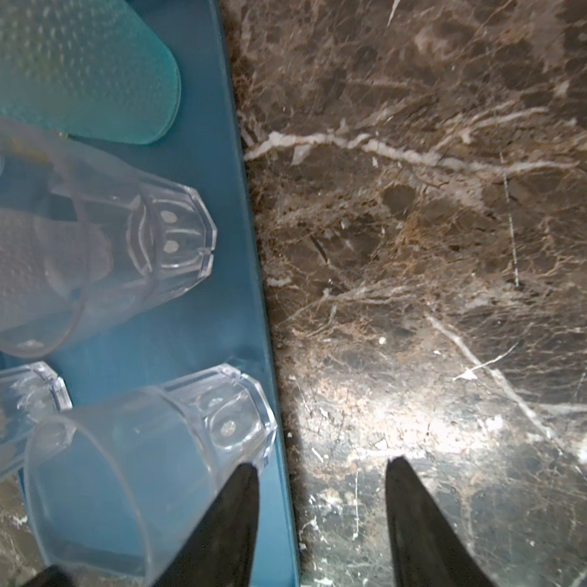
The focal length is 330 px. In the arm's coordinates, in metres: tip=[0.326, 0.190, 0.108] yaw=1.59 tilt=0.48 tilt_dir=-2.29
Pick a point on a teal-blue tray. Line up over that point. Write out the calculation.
Teal-blue tray: at (207, 328)
Where the gripper would land: (380, 361)
Offset right in the picture ≈ -0.109 m
Offset up in the picture ≈ 0.010 m
Picture right, in the arm's axes = (cos(yaw), sin(yaw)) = (cos(1.59), sin(1.59)) = (-0.019, 1.000)
Picture up, in the arm's axes = (-sin(yaw), cos(yaw)) = (-1.000, -0.019)
Move = offset right · picture right + offset up · picture up = -0.109 · (-0.019, 1.000) + 0.010 · (-1.000, -0.019) = (-0.008, -0.109) m
New position = tip + move = (0.326, 0.190) + (-0.008, -0.109) = (0.318, 0.081) m
Distance to move = √((-0.008)² + (-0.109)²) = 0.109 m
Lined up before moving (within 0.02 m)? 0.109 ≥ 0.02, so no
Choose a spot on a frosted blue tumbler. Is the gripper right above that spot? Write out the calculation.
Frosted blue tumbler: at (67, 66)
Where the gripper would land: (380, 361)
Offset right in the picture ≈ -0.114 m
Offset up in the picture ≈ 0.127 m
Picture right, in the arm's axes = (cos(yaw), sin(yaw)) = (cos(1.59), sin(1.59)) = (-0.019, 1.000)
Picture up, in the arm's axes = (-sin(yaw), cos(yaw)) = (-1.000, -0.019)
Move = offset right · picture right + offset up · picture up = -0.114 · (-0.019, 1.000) + 0.127 · (-1.000, -0.019) = (-0.125, -0.116) m
New position = tip + move = (0.326, 0.190) + (-0.125, -0.116) = (0.201, 0.074) m
Distance to move = √((-0.125)² + (-0.116)²) = 0.171 m
Lined up (within 0.02 m)? 0.171 ≥ 0.02, so no
